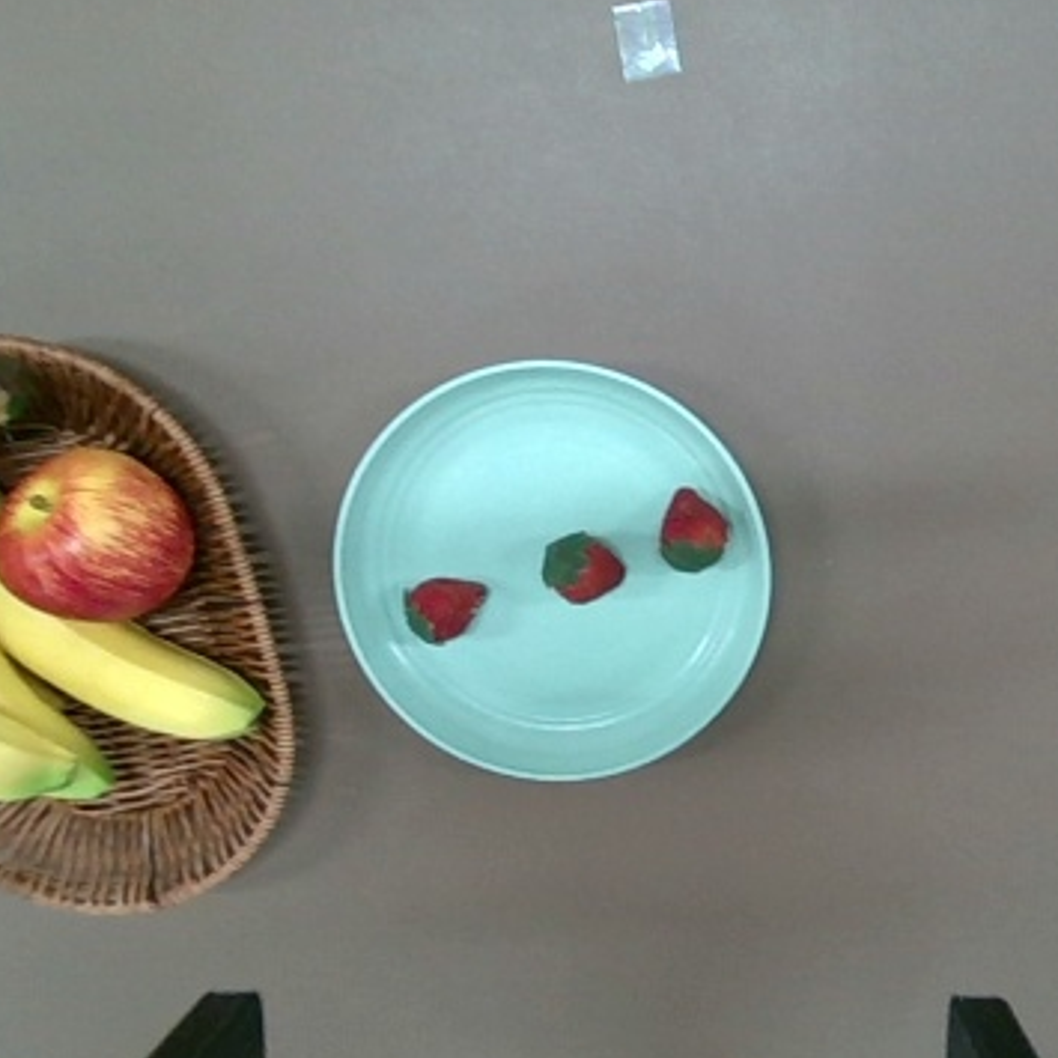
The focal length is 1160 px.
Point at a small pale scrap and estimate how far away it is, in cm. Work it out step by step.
Pixel: (648, 43)
Opposite edges: (638, 0), (654, 79)
Size in pixels = sqrt((654 - 638)**2 + (79 - 0)**2) = 81 px
True size ~ 3.2 cm
Distance from the camera = focal length * true size / size in pixels = 1160 * 3.2 / 81 = 45.8 cm
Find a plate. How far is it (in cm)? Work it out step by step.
Pixel: (526, 457)
Opposite edges: (335, 570), (773, 570)
Size in pixels = 773 - 335 = 438 px
True size ~ 20.0 cm
Distance from the camera = focal length * true size / size in pixels = 1160 * 20.0 / 438 = 53.0 cm
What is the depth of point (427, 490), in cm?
53.3
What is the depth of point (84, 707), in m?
0.559
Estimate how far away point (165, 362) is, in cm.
52.5
